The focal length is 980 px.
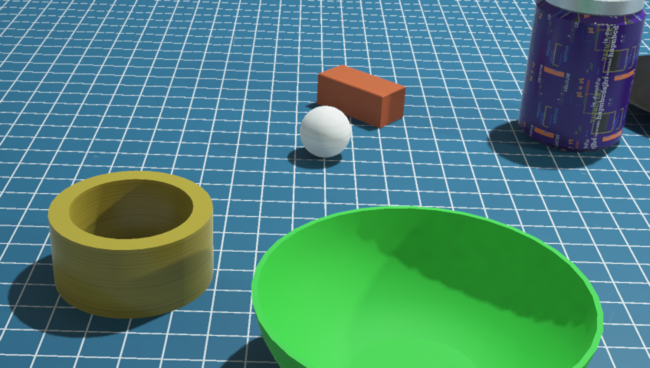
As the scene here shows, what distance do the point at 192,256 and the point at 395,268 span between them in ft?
0.402

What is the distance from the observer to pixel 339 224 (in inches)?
23.01

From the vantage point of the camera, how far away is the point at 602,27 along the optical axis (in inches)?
30.09

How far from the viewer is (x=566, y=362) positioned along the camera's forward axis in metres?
0.514

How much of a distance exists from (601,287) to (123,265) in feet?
1.004

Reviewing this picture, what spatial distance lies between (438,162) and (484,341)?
249 millimetres

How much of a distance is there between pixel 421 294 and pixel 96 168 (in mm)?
296

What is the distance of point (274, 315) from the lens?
533mm

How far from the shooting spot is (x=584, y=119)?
80.1 cm

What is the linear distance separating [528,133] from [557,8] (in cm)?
11.1

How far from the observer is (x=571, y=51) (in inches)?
30.66

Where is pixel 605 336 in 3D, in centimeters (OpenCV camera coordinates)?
(16.9, 9.2, 59.2)

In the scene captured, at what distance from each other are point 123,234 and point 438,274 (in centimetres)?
21.4

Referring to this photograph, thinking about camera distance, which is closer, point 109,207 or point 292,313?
point 292,313

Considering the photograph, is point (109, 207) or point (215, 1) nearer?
point (109, 207)

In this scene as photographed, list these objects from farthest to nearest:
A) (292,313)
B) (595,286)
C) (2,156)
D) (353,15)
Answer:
(353,15), (2,156), (595,286), (292,313)

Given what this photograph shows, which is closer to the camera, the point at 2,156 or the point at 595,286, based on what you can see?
the point at 595,286

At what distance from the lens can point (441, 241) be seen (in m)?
0.596

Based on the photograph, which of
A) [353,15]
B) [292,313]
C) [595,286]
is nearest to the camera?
[292,313]

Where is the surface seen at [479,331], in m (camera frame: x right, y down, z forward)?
(0.090, 0.086, 0.574)

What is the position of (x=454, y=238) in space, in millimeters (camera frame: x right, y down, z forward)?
(79, 33, 595)

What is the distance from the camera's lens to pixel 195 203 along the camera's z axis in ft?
2.021

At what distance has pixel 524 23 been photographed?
3.672 ft
